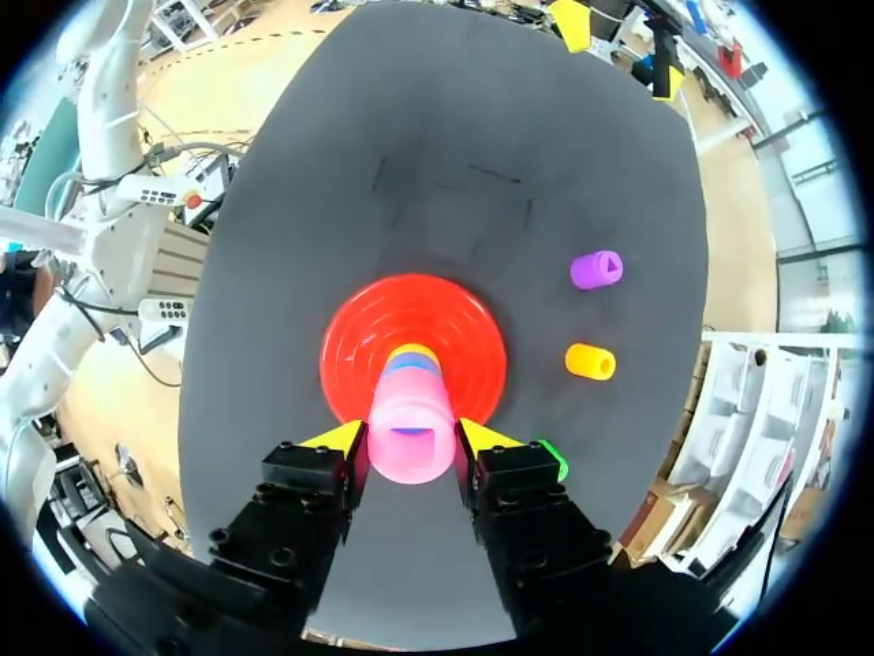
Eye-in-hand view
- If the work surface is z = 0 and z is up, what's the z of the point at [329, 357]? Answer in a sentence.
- Relative to the work surface, the height of the point at [329, 357] is 28 mm.
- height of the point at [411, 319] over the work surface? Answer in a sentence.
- The point at [411, 319] is 27 mm above the work surface.
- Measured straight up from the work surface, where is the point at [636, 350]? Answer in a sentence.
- Relative to the work surface, the height of the point at [636, 350] is 0 mm.
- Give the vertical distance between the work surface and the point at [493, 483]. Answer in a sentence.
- Relative to the work surface, the height of the point at [493, 483] is 199 mm.
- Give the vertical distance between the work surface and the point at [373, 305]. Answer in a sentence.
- Measured up from the work surface, the point at [373, 305] is at 27 mm.
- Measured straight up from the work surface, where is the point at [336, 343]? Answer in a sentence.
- The point at [336, 343] is 28 mm above the work surface.
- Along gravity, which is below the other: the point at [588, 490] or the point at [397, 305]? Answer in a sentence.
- The one that's lower is the point at [588, 490].
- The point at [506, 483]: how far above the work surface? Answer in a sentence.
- The point at [506, 483] is 199 mm above the work surface.
